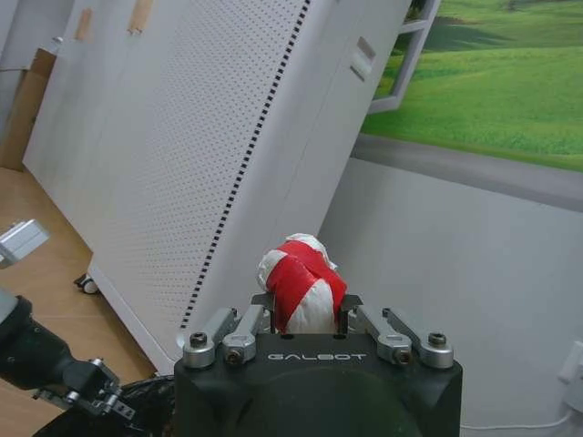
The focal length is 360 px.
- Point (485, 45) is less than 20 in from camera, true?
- no
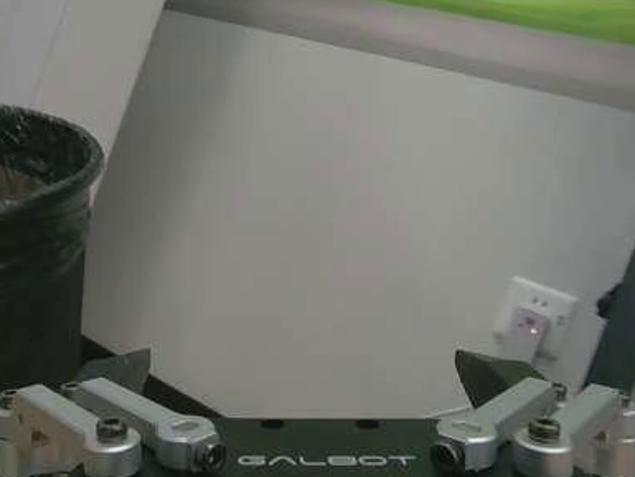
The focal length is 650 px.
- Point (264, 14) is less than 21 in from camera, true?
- no
